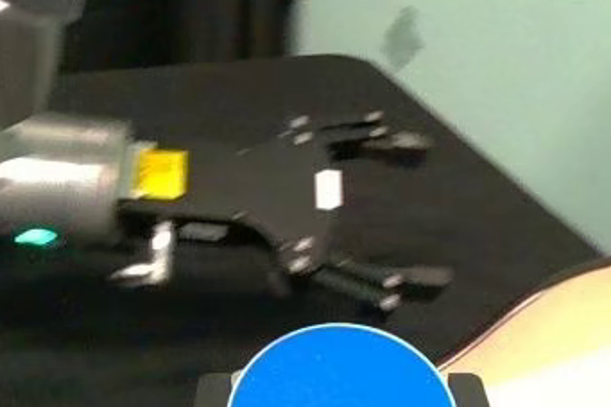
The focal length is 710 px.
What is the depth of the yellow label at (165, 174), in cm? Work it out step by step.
Actual span ~ 2.1 cm
Edge pixels: (138, 174), (187, 174)
Span in the image = 187 - 138 = 49 px
Depth = focal length * actual span / span in the image = 710 * 2.1 / 49 = 30.4 cm
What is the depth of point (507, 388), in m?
0.303
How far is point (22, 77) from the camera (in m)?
0.246
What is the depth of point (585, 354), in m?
0.323
